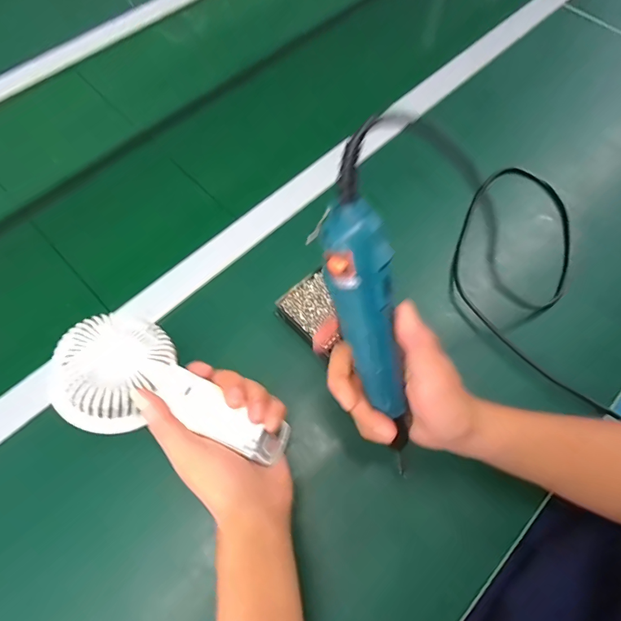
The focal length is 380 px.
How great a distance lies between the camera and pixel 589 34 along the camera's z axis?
0.649m

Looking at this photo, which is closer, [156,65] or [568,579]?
[568,579]

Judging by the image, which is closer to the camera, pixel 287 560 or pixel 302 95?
pixel 287 560

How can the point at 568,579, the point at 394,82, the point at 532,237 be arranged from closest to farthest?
the point at 568,579 → the point at 532,237 → the point at 394,82

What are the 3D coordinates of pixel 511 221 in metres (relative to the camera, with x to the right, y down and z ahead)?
(0.250, -0.110, 0.478)

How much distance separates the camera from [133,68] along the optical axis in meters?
0.888

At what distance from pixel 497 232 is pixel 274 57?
31.56 inches

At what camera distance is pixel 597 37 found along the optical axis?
2.109 feet

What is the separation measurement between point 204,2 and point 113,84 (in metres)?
0.285

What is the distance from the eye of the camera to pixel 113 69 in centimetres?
88.6

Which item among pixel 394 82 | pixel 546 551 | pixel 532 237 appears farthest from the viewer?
pixel 394 82

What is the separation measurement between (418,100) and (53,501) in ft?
5.088

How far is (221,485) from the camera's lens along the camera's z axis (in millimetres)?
261

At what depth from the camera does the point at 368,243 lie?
0.219 metres

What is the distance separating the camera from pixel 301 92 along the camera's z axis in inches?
41.95

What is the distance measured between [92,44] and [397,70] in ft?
3.067

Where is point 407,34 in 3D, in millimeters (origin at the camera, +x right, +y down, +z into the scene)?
(314, -891, 1242)

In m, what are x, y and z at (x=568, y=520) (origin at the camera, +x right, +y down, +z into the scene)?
(0.256, 0.209, 0.383)

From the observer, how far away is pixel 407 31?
123.6 cm

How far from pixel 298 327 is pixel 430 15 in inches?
49.56

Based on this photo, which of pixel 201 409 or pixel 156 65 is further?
pixel 156 65

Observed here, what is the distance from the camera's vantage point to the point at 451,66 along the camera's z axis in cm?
127.0
